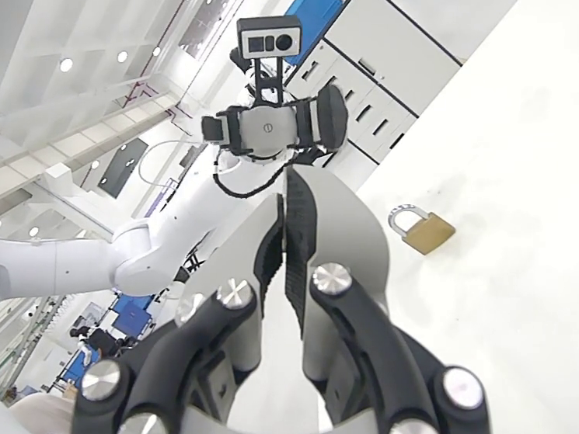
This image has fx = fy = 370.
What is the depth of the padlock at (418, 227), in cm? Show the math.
Actual size: about 4.1 cm
Edge pixels: (407, 244), (429, 212)
Size in pixels = sqrt((429 - 407)^2 + (244 - 212)^2) = 39 px
Depth = focal length * actual size / size in pixels = 370 * 4.1 / 39 = 38.9 cm
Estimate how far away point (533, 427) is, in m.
0.207
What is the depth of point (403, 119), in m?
2.287
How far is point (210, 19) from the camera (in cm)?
610.4
